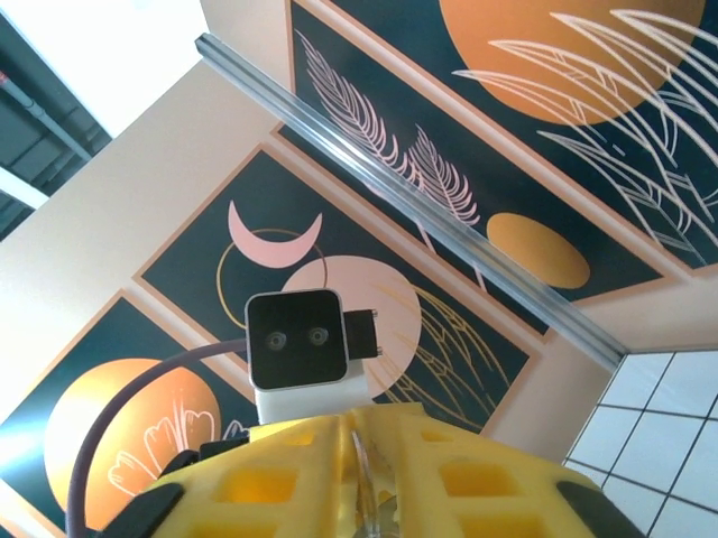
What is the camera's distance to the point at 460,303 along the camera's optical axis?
78.3 cm

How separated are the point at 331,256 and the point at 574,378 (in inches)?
18.76

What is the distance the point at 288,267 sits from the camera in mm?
766

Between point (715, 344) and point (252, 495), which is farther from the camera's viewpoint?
point (715, 344)

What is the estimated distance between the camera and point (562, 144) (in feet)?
1.609

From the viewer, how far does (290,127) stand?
817 millimetres

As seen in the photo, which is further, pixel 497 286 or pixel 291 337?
pixel 497 286

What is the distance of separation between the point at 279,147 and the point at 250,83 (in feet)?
0.420

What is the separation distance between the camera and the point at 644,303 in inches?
24.71

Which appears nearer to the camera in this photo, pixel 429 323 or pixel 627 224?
pixel 627 224

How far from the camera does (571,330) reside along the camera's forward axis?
76.9 centimetres

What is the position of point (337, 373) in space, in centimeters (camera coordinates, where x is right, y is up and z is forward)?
(-0.9, -4.2, 18.6)

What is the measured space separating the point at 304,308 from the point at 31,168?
2956mm

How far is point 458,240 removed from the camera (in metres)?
0.784

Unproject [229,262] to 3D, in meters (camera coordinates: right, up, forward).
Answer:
(-0.221, 0.019, 0.756)

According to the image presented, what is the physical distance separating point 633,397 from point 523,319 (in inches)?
8.13

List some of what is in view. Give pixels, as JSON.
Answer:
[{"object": "keyring", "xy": [361, 476]}]

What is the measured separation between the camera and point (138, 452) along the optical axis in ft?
2.226
